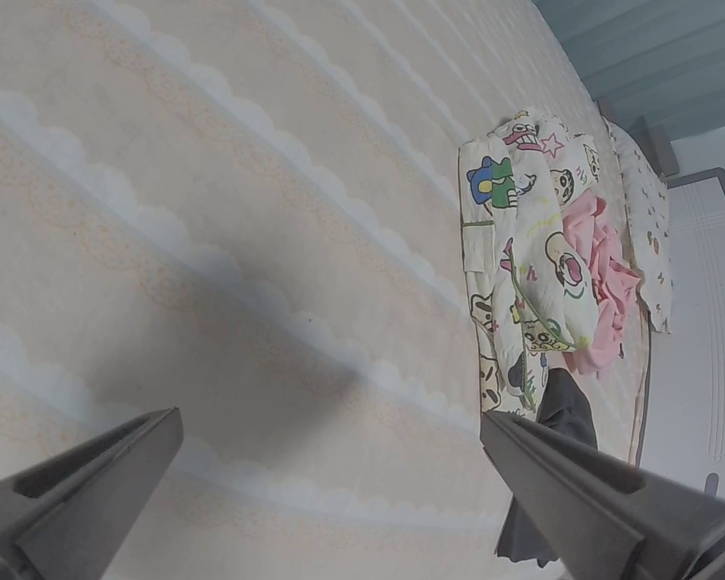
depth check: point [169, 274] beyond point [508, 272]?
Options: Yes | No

No

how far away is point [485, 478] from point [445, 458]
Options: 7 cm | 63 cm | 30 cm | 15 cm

7 cm

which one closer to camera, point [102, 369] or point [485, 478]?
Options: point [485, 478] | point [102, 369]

point [102, 369]

